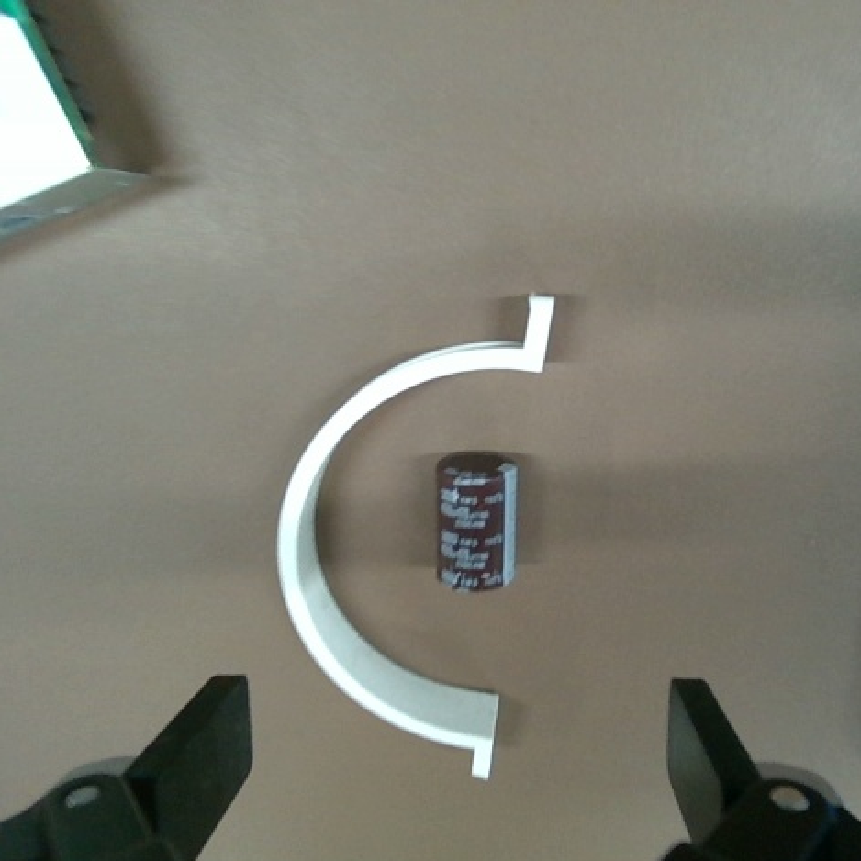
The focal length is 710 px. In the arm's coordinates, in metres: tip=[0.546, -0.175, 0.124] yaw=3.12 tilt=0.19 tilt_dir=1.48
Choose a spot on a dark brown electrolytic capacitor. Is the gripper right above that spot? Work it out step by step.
Dark brown electrolytic capacitor: pixel (474, 524)
Where the gripper would land: (478, 545)
Error right in the picture ≈ -0.001 m
Error up in the picture ≈ 0.008 m
Picture right, in the arm's axes = (cos(yaw), sin(yaw)) = (cos(3.12), sin(3.12)) = (-1.000, 0.022)
Picture up, in the arm's axes = (-sin(yaw), cos(yaw)) = (-0.022, -1.000)
Move = error right × picture right + error up × picture up = -0.001 × (-1.000, 0.022) + 0.008 × (-0.022, -1.000) = (0.001, -0.008) m
New position = tip + move = (0.546, -0.175) + (0.001, -0.008) = (0.547, -0.183) m
Distance to move = √(0.001² + (-0.008)²) = 0.008 m
Lined up (within 0.02 m)? 0.008 < 0.02, so yes
